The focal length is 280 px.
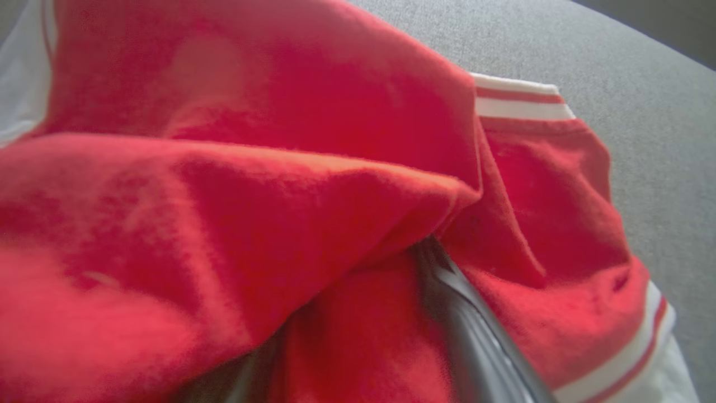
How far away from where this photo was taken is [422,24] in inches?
5.03

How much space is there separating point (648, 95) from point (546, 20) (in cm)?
6.3

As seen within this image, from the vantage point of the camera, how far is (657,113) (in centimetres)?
12.5

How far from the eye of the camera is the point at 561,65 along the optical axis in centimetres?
12.5

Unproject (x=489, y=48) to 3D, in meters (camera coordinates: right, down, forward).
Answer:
(0.062, -0.067, 0.124)

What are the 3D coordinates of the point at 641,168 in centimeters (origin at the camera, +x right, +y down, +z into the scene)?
(12.7, -1.1, 11.5)

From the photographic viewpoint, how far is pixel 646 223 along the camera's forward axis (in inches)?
4.29

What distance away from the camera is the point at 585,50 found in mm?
131

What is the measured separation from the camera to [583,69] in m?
0.126

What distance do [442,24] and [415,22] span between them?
0.043ft

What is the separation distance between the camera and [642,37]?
14.3 centimetres

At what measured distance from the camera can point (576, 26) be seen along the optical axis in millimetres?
136

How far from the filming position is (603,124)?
0.118 m

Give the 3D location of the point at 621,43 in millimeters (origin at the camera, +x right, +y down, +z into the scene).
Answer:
(142, -80, 137)
